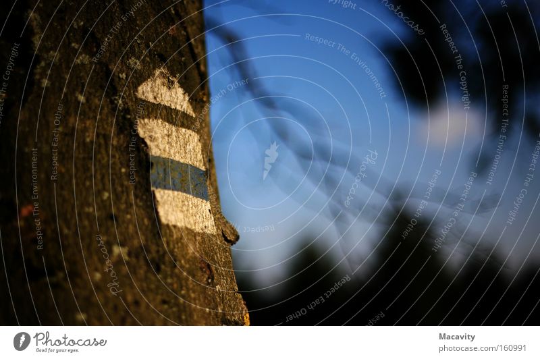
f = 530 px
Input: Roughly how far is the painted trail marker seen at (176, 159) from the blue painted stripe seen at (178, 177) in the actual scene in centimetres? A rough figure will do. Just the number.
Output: 2
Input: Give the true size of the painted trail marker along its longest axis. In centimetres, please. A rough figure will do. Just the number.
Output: 16
